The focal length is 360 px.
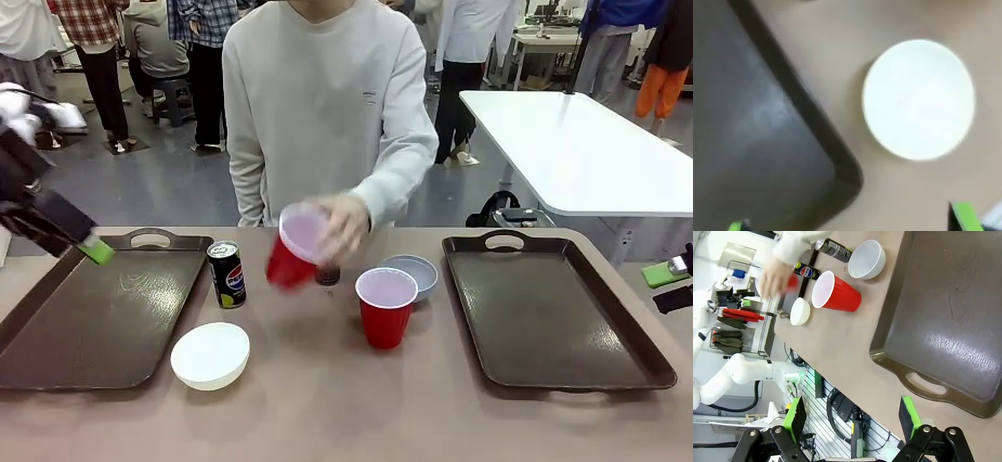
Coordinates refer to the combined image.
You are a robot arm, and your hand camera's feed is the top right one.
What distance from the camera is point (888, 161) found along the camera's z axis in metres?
0.394

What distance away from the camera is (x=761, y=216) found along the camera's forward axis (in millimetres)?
347

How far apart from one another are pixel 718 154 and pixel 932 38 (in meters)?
0.270

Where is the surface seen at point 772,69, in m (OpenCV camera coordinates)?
(-0.072, -0.045, 0.343)

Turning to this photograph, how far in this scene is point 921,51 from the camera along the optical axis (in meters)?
0.376

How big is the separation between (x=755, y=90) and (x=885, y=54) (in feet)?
0.447

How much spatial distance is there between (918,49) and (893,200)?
6.67 inches

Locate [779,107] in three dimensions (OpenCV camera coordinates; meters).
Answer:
(-0.066, -0.007, 0.351)

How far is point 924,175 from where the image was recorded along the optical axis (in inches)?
16.23

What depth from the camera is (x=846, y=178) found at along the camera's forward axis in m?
0.359

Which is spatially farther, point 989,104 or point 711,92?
point 989,104

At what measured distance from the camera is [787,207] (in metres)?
0.356

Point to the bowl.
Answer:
(919,99)

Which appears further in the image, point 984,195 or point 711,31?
point 984,195

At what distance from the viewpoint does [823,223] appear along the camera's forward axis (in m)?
0.348

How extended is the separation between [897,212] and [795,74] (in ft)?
0.645

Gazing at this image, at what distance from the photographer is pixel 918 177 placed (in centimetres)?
40.9
